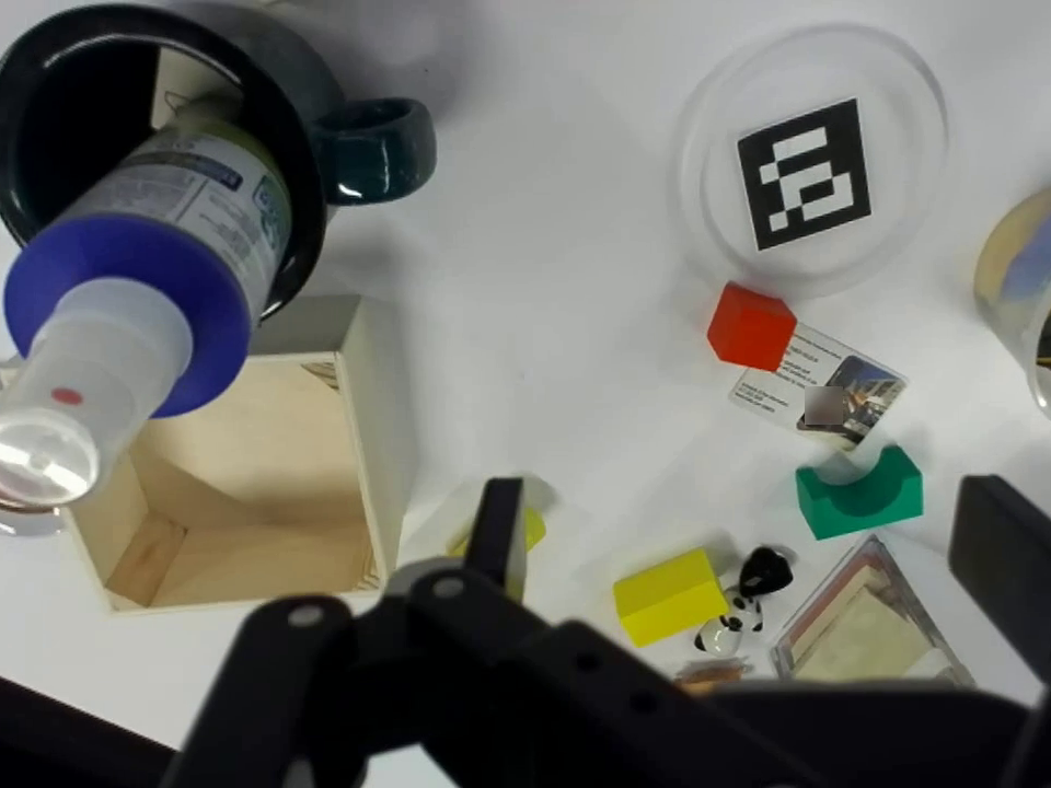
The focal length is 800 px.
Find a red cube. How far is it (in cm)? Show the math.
Position in the image: (751, 329)
Edge pixels: (712, 316), (788, 343)
Apparent size = √((788 - 712)² + (343 - 316)²) = 81 px
Real size ≈ 3.9 cm
Distance = focal length × real size / apparent size = 800 × 3.9 / 81 = 38.5 cm
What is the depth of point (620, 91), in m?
0.345
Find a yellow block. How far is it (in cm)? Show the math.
Position in the image: (668, 598)
Edge pixels: (619, 619), (715, 578)
Apparent size = √((715 - 619)² + (619 - 578)²) = 104 px
Real size ≈ 6.0 cm
Distance = focal length × real size / apparent size = 800 × 6.0 / 104 = 46.2 cm
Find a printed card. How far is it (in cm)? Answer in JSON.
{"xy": [777, 392], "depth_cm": 42.6}
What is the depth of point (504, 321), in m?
0.394
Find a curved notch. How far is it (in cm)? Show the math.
Position in the image: (827, 514)
Edge pixels: (800, 507), (922, 476)
Apparent size = √((922 - 800)² + (507 - 476)²) = 126 px
Real size ≈ 6.6 cm
Distance = focal length × real size / apparent size = 800 × 6.6 / 126 = 41.9 cm
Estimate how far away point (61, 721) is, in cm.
138.4
